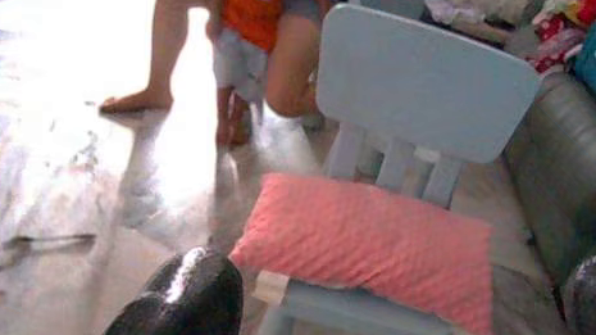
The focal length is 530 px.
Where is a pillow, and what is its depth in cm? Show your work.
Location: (321, 231)
Endpoints: (254, 209), (490, 279)
Span in pixels = sqrt((490 - 254)^2 + (279 - 209)^2) = 246 px
Actual span ≈ 38.6 cm
Distance = focal length * actual span / span in pixels = 530 * 38.6 / 246 = 83.2 cm
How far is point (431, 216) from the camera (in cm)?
89.5
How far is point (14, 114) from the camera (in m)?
1.357
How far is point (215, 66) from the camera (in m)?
1.486
